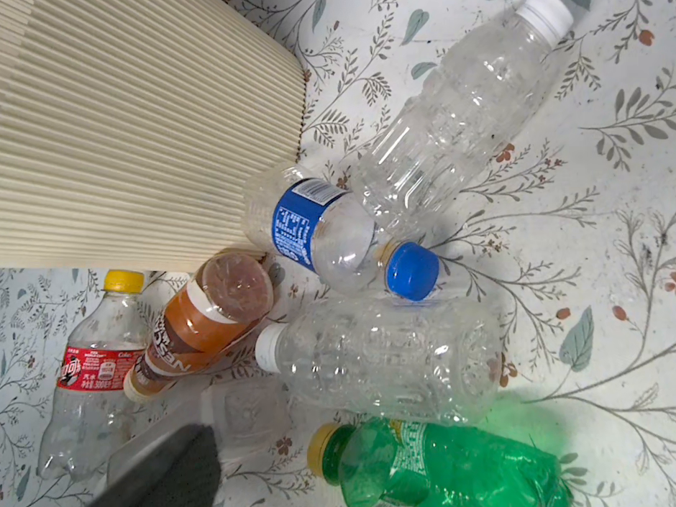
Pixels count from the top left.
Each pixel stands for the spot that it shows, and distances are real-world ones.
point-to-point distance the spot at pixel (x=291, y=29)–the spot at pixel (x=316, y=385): 31.6 cm.
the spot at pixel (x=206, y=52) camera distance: 35.4 cm.
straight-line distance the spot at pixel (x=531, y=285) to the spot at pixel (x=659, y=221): 8.0 cm.
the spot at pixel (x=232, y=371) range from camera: 44.3 cm.
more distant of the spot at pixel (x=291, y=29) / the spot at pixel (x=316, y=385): The spot at pixel (x=291, y=29).
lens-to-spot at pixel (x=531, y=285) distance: 27.4 cm.
